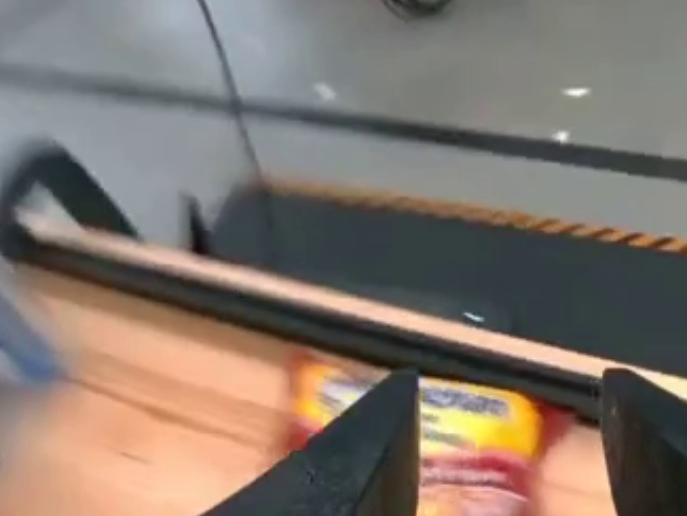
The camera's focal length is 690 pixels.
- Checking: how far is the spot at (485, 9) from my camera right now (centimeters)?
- 217.4 cm, roughly.
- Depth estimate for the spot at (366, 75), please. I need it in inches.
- I'd estimate 82.7 in.
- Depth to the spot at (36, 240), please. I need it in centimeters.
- About 51.4 cm.
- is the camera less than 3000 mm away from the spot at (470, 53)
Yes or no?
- yes
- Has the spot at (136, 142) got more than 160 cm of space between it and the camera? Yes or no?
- yes
